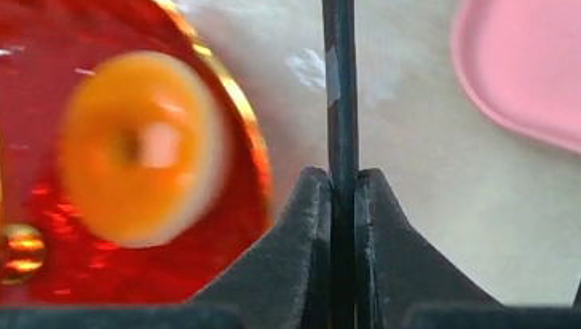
Measured point to point, the surface at (86, 251) and the surface at (245, 171) are 3.4 in apart.
The depth of the surface at (245, 171) is 9.8 in.
Comparing how far the surface at (307, 293) and the surface at (86, 251) are from the camera, the farther is the surface at (86, 251).
